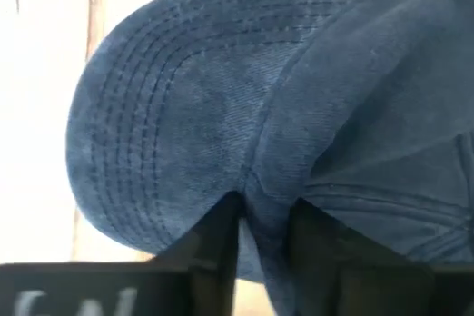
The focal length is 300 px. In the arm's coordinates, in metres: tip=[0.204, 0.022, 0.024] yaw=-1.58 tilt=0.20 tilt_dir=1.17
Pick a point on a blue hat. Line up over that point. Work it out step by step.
Blue hat: at (258, 202)
Spot straight below the gripper: (261, 206)
Offset right in the picture: about 0.000 m
Offset up in the picture: about 0.008 m
Picture right, in the arm's axes = (cos(yaw), sin(yaw)) = (cos(-1.58), sin(-1.58)) = (-0.009, -1.000)
Picture up, in the arm's axes = (-sin(yaw), cos(yaw)) = (1.000, -0.009)
Move = offset right * picture right + offset up * picture up = 0.000 * (-0.009, -1.000) + 0.008 * (1.000, -0.009) = (0.008, 0.000) m
Target = tip + move = (0.204, 0.022) + (0.008, 0.000) = (0.212, 0.022) m
Length of the move = sqrt(0.008^2 + 0.000^2) = 0.008 m
Lined up before moving (within 0.02 m)? 0.008 < 0.02, so yes
